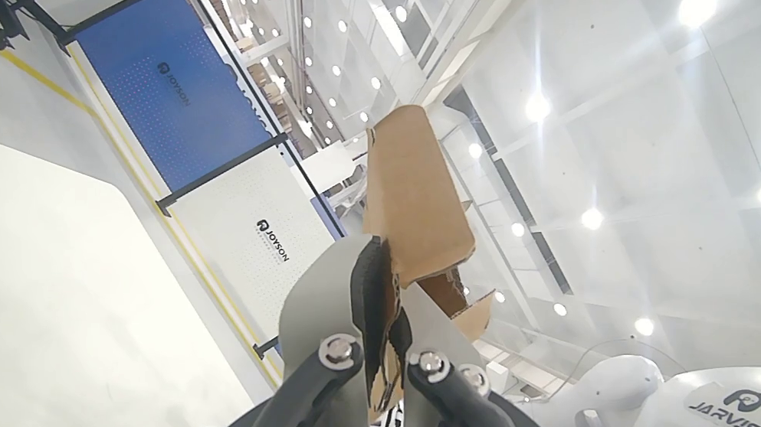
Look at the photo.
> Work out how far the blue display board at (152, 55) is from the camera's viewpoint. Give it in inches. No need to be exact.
109
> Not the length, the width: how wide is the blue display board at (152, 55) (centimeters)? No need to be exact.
89
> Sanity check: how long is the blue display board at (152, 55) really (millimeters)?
1457
